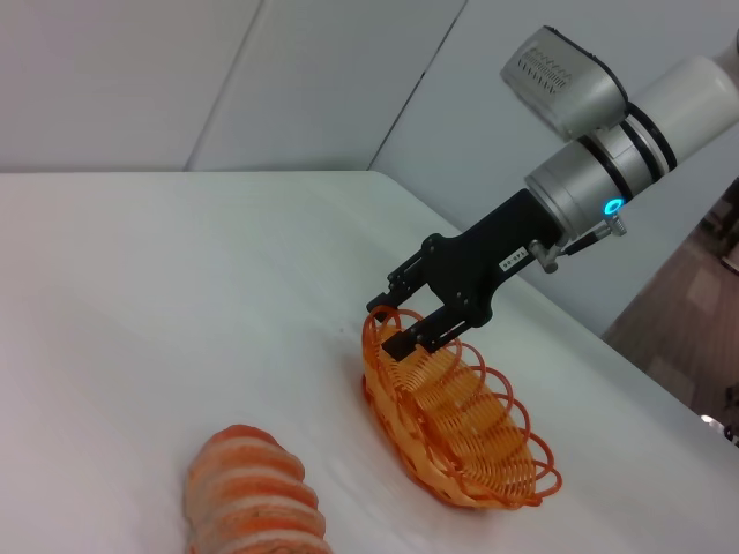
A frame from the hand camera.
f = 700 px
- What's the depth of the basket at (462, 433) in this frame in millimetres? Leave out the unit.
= 487
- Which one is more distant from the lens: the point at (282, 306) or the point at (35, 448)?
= point at (282, 306)
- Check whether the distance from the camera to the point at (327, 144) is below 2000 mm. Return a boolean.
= True
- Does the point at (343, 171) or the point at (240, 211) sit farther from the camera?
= point at (343, 171)
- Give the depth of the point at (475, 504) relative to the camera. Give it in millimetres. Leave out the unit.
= 427
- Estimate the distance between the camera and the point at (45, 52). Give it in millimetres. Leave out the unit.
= 451
